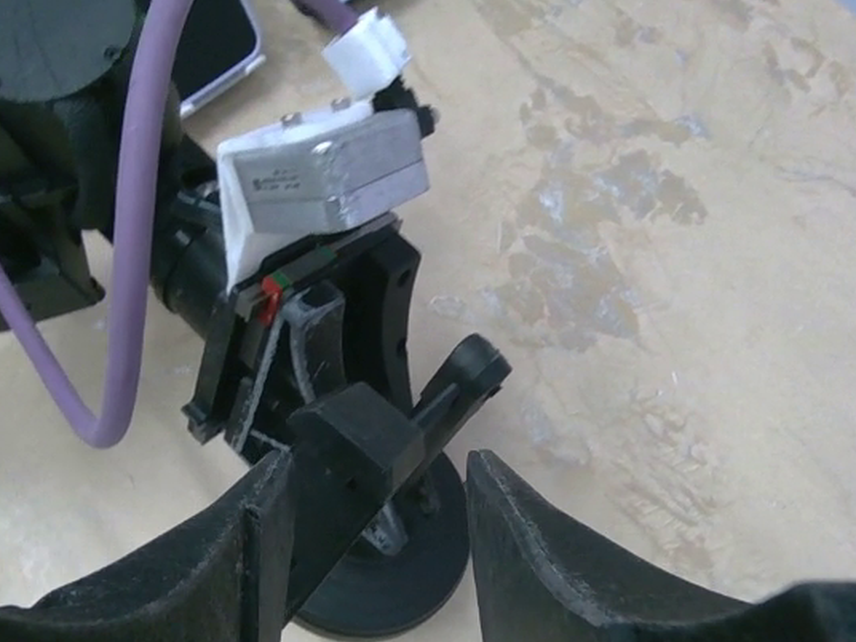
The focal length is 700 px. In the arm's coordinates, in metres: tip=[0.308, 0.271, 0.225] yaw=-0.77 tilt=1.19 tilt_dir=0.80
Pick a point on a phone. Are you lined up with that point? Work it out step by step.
Phone: at (222, 56)
Where the gripper would land if lowered straight down: (381, 472)
Error right in the picture ≈ -0.094 m
Error up in the picture ≈ 0.265 m
Picture right, in the arm's axes = (cos(yaw), sin(yaw)) = (cos(-0.77), sin(-0.77)) = (0.718, -0.696)
Picture up, in the arm's axes = (-sin(yaw), cos(yaw)) = (0.696, 0.718)
Move = error right * picture right + error up * picture up = -0.094 * (0.718, -0.696) + 0.265 * (0.696, 0.718) = (0.117, 0.256) m
Goal = tip + move = (0.308, 0.271) + (0.117, 0.256) = (0.425, 0.527) m
Distance to move = sqrt(0.117^2 + 0.256^2) = 0.281 m
Lined up (within 0.02 m)? 0.281 >= 0.02, so no
